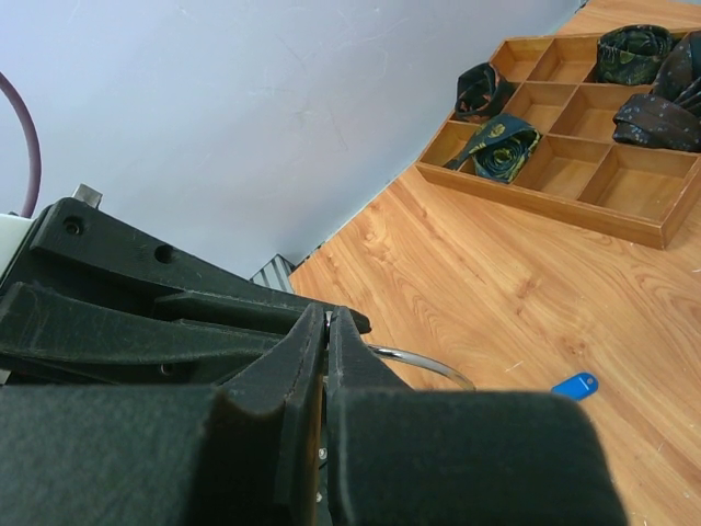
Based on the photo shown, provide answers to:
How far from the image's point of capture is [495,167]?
0.57 metres

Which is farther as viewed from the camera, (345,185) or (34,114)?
(345,185)

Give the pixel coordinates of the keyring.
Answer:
(436, 365)

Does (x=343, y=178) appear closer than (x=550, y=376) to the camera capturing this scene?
No

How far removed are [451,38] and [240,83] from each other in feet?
1.17

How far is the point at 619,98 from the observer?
0.53m

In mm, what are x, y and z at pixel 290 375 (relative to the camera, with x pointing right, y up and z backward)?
(-11, -23, -85)

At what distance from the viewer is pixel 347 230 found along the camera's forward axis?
75.4cm

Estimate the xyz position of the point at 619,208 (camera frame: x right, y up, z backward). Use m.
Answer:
(0.315, 0.059, -0.488)

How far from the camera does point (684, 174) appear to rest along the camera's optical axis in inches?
17.92

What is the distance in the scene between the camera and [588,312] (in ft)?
1.50

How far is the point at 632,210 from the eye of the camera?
1.569 ft

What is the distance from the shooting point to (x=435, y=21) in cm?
67.4

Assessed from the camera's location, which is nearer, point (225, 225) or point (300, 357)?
point (300, 357)

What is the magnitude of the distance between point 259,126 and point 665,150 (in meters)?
0.54

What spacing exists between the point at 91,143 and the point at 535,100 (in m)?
0.65

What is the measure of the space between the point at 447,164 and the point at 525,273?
219 mm

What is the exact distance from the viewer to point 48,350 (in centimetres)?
13.6
